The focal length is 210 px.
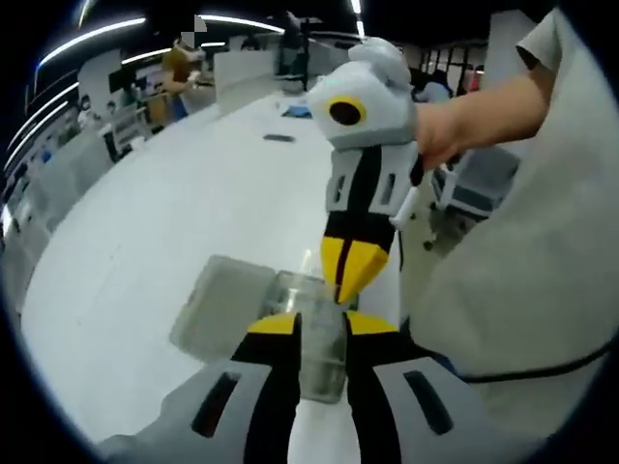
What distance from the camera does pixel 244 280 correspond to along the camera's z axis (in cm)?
29.1

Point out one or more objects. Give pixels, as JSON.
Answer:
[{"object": "box", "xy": [309, 329]}]

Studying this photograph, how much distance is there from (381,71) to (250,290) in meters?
0.30

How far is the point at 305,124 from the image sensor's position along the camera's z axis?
0.82 metres

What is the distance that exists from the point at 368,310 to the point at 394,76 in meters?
0.30

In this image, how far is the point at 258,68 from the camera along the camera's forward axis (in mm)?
1066

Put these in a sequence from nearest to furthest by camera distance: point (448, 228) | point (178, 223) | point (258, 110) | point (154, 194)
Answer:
point (178, 223)
point (154, 194)
point (258, 110)
point (448, 228)

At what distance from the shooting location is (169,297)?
0.27 meters

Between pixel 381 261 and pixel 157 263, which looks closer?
pixel 381 261

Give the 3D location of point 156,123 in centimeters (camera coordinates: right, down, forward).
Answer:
(-292.5, -182.9, 247.5)

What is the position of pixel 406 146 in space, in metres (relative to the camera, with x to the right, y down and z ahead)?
(0.066, -0.059, 0.137)

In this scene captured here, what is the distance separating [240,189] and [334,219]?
1.233 ft

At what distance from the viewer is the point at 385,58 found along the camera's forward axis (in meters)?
0.10

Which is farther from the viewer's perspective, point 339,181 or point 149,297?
point 149,297

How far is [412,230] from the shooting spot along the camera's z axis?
5.041ft

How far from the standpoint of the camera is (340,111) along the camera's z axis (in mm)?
126

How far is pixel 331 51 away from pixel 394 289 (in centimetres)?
610.0

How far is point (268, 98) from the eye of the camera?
1239 millimetres
